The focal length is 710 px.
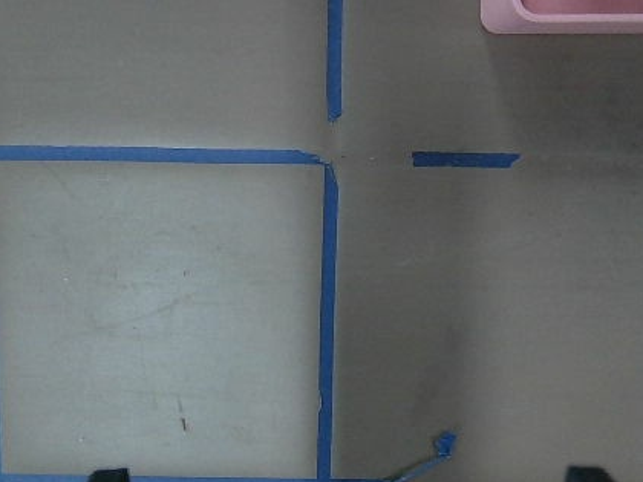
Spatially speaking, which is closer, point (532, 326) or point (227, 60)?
point (227, 60)

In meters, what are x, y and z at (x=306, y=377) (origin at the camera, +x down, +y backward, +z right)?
(0.098, -0.513, -0.011)

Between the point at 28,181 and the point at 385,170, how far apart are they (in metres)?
0.248

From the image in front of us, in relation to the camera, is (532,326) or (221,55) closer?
(221,55)

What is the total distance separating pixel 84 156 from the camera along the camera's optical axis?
0.485m

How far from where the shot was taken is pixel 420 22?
48.0cm

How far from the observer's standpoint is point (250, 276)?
0.501 meters

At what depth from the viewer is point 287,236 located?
1.633ft

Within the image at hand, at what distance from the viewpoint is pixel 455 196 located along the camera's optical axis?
49.8cm

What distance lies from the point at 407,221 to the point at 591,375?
17.4 centimetres

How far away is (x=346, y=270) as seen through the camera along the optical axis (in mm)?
503

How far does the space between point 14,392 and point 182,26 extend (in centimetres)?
28.6

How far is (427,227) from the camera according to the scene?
1.641 ft

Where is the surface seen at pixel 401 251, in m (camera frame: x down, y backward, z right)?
(0.007, -0.502, 0.056)

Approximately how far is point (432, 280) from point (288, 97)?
163 mm

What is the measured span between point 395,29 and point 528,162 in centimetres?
13.0

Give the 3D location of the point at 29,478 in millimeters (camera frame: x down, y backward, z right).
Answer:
(174, -517, -213)

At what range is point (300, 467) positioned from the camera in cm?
52.2

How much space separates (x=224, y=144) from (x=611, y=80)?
0.269 metres

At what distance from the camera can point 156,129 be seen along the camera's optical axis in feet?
1.588
